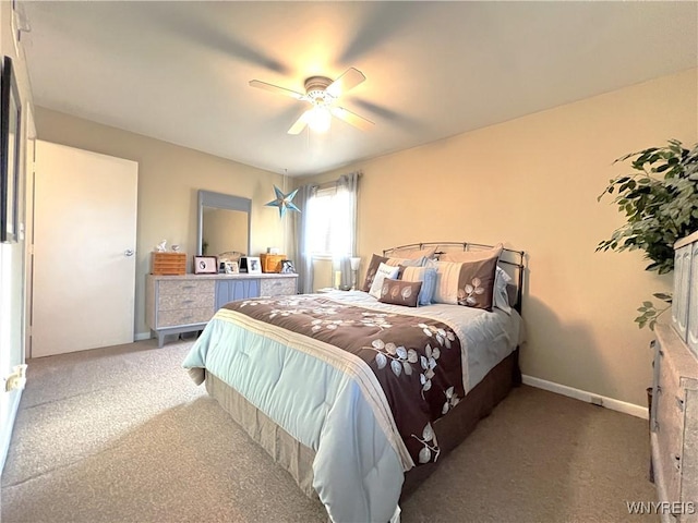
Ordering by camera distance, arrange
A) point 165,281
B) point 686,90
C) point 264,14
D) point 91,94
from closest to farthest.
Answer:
point 264,14 < point 686,90 < point 91,94 < point 165,281

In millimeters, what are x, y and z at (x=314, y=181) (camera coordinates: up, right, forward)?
(1359, -582, 4953)

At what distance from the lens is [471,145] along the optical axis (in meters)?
3.12

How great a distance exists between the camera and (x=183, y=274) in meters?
3.70

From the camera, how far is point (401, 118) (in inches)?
115

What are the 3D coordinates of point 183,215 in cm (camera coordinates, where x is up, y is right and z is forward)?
(63, -226, 400)

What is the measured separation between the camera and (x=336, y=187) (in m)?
4.48

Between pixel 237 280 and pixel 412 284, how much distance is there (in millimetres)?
2582

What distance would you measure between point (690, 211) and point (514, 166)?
155 cm

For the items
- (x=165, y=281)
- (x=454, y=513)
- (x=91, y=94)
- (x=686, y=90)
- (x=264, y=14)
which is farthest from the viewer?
(x=165, y=281)

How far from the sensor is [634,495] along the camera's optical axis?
143 cm

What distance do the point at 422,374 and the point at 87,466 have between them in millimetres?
1793

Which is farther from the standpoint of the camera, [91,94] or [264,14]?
[91,94]

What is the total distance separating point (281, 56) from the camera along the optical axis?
2.05m

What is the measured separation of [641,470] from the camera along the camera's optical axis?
5.22 ft

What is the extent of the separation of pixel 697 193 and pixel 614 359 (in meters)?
1.47

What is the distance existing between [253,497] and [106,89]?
336 centimetres

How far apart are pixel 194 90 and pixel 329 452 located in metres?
2.92

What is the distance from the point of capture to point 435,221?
3.42 metres

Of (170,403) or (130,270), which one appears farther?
(130,270)

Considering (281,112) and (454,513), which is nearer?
(454,513)

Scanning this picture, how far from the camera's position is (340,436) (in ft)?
3.63

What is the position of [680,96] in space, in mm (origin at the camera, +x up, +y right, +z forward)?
(1193, 2389, 2109)
